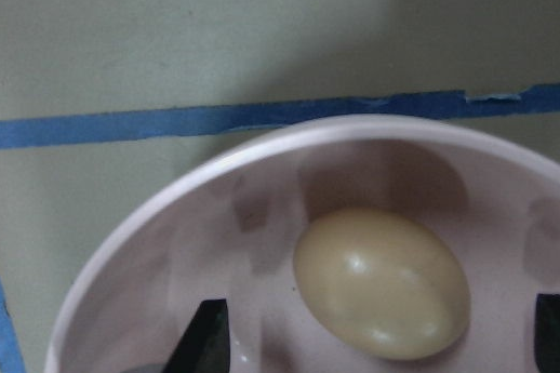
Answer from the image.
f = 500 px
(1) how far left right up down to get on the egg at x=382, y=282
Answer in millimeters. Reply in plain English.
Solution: The offset is 0mm right and 15mm up.
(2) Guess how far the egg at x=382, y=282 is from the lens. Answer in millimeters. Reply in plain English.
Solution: Its depth is about 146mm.
